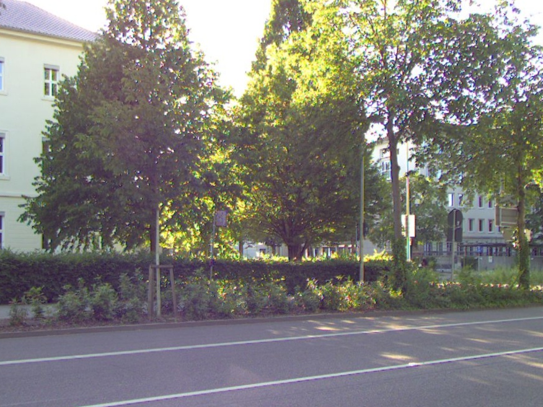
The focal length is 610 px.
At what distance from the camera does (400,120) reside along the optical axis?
18.0m

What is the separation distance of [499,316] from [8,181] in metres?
25.6

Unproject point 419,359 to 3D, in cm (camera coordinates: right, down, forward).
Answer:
(197, 204, 844)

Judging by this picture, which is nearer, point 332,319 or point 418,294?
point 332,319

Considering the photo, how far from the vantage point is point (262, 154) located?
79.9 feet

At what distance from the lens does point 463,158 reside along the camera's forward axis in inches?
925

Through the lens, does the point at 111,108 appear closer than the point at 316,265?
Yes

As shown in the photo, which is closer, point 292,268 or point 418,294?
point 418,294

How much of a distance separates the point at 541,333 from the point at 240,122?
1550 centimetres

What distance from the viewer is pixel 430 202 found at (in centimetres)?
6483

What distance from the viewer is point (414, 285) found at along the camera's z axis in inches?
767

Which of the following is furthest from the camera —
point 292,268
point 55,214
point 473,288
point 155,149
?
point 292,268

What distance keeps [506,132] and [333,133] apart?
5696 mm

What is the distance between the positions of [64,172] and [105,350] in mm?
14189

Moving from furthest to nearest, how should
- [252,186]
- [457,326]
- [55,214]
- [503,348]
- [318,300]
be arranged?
[252,186] > [55,214] > [318,300] > [457,326] > [503,348]

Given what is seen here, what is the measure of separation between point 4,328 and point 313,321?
6.84 meters

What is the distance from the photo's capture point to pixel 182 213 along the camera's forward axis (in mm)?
22389

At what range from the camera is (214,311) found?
1507cm

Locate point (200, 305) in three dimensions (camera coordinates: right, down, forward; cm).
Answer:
(-174, 236, 1461)

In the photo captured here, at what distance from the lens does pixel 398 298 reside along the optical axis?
1872 centimetres

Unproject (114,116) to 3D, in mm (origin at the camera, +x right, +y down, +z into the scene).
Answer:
(-3939, -2080, 15021)

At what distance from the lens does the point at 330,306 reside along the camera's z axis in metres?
17.3

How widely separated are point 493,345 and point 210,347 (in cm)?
451
